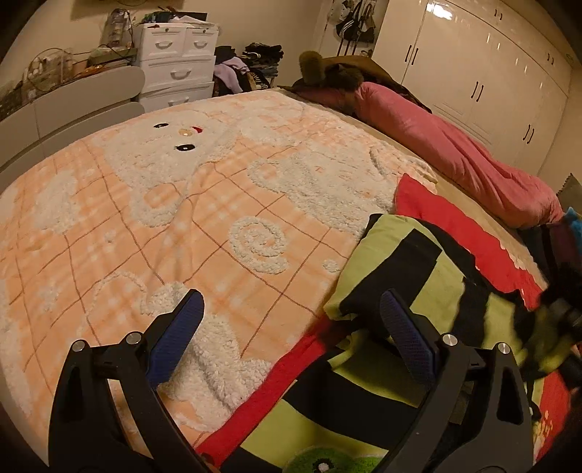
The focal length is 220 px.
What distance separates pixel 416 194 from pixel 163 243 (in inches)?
15.28

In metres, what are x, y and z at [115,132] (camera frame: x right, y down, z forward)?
(-0.365, -0.206, 0.323)

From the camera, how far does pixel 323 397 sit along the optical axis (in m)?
0.12

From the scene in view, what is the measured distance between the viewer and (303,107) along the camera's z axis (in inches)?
26.15

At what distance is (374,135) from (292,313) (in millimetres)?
657

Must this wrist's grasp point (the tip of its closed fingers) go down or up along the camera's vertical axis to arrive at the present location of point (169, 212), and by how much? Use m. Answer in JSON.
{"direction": "up", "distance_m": 0.057}

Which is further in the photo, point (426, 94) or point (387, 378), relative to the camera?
point (426, 94)

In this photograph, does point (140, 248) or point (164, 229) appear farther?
point (164, 229)

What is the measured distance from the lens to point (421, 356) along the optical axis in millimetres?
63

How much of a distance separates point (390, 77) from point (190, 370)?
1107mm

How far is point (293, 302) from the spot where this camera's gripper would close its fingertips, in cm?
6.0

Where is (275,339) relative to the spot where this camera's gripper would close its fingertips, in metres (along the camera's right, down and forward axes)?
(-0.012, 0.048, 0.028)

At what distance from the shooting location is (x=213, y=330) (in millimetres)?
150

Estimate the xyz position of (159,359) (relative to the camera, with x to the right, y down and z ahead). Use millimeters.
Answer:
(-48, 46, 61)

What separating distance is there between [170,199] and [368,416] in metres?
0.29

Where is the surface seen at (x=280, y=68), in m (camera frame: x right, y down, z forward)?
(-0.129, -1.966, 2.172)

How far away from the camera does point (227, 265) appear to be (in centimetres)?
19.7

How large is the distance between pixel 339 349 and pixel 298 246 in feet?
0.38

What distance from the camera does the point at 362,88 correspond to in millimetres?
721

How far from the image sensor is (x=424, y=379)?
0.06 m

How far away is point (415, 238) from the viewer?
202 millimetres

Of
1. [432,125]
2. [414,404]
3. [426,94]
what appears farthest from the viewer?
[426,94]

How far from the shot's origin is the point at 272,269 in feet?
0.67

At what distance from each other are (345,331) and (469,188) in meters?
0.69

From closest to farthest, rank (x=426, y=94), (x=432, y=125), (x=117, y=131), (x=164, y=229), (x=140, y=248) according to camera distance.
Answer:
(x=140, y=248) → (x=164, y=229) → (x=117, y=131) → (x=432, y=125) → (x=426, y=94)

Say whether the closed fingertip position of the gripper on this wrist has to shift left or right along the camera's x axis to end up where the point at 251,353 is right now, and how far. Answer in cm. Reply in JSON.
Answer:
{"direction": "left", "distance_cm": 2.9}

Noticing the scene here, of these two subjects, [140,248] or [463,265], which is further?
[463,265]
